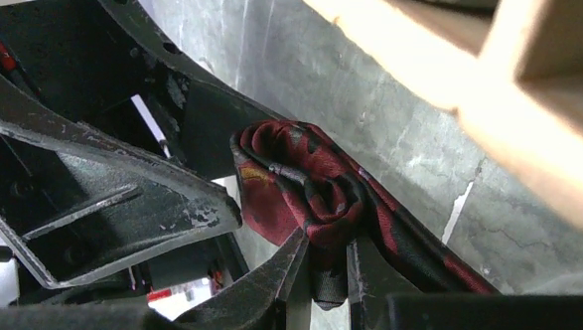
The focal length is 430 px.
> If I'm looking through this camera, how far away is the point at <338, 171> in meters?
approximately 0.136 metres
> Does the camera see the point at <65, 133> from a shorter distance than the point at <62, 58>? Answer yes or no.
yes
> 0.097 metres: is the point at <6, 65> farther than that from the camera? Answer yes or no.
yes
